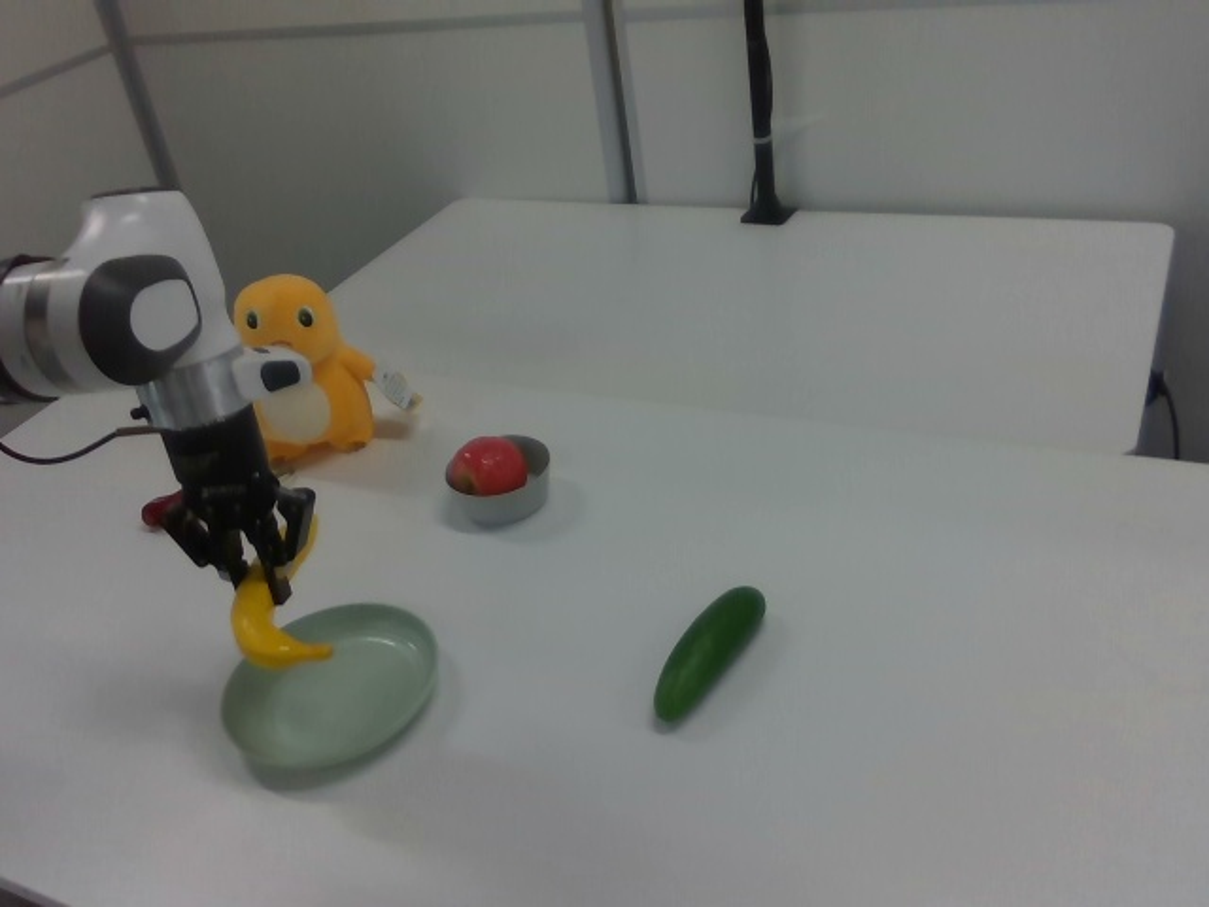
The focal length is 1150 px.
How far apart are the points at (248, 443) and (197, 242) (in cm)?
16.4
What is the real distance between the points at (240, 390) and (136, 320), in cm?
13.2
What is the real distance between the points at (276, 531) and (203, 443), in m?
0.114
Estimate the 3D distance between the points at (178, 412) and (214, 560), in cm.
15.8
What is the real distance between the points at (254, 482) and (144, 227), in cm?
22.4
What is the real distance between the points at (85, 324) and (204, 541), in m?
0.283
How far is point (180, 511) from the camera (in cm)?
97.8
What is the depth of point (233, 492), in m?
0.953
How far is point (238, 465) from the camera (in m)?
0.927
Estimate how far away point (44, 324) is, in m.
0.777
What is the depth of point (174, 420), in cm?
89.6
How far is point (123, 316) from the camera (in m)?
0.782
